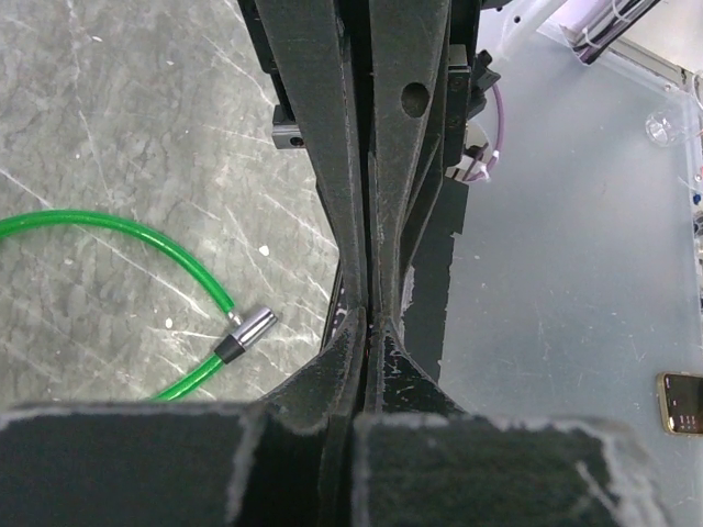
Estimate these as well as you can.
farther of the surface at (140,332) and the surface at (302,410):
surface at (140,332)
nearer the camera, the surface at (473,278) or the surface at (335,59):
surface at (335,59)
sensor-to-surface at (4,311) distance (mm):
392
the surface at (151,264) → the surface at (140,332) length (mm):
60
